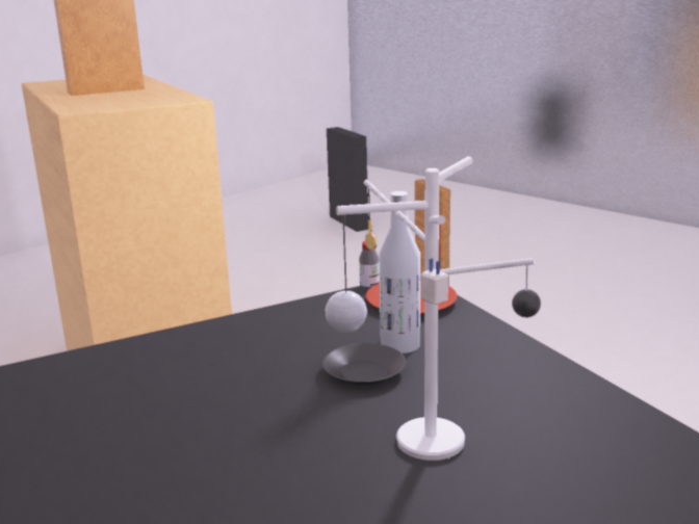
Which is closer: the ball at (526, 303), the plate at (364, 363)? ball
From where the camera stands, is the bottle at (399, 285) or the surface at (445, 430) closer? surface at (445, 430)
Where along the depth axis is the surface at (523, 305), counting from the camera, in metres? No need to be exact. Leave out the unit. 1.1
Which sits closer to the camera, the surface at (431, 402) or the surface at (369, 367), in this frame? surface at (431, 402)
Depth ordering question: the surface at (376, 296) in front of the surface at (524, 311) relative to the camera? no
